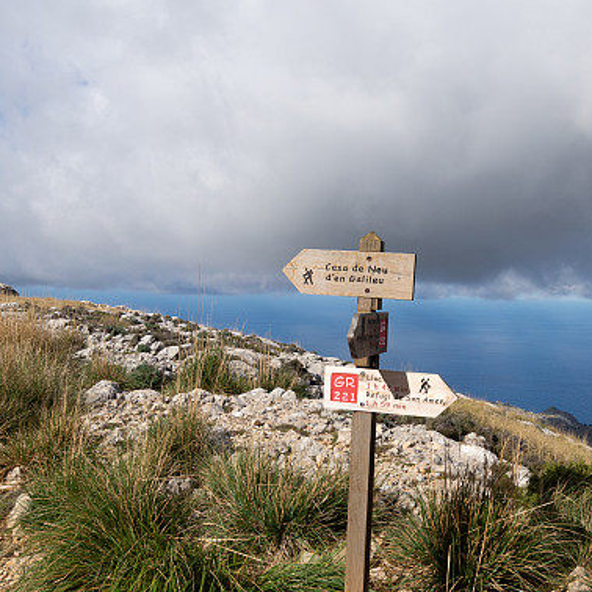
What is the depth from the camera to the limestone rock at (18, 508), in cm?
554.3
